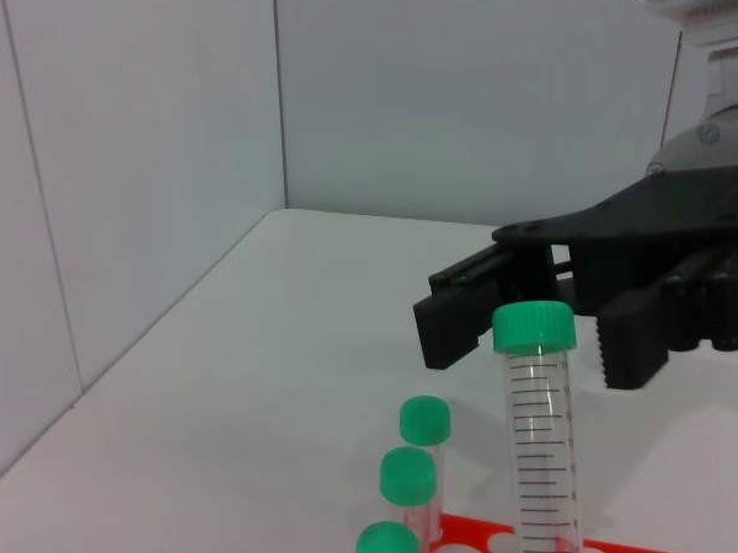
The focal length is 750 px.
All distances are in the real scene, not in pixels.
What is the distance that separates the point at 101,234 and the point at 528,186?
17.55 inches

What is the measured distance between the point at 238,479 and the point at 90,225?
7.77 inches

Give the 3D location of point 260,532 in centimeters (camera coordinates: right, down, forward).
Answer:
(-5.9, 13.9, 40.6)

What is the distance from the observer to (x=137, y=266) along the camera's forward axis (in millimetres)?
565

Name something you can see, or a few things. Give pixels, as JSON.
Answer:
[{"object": "test tube", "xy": [540, 451]}]

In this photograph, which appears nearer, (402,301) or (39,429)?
(39,429)

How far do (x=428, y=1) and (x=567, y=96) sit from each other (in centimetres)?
16.2

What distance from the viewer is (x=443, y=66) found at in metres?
0.746

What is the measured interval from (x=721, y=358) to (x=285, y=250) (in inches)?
15.47

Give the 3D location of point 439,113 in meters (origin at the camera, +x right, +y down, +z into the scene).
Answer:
(0.072, -0.167, 0.769)

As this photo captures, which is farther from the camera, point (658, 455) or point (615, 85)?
point (615, 85)

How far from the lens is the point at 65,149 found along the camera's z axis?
0.467 m

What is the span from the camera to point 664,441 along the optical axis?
47.8cm

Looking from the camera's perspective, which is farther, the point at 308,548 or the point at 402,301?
the point at 402,301

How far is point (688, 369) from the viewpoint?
1.812 ft

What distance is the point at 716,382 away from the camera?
1.765 feet

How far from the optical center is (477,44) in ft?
2.396

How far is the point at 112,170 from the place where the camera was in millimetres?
519
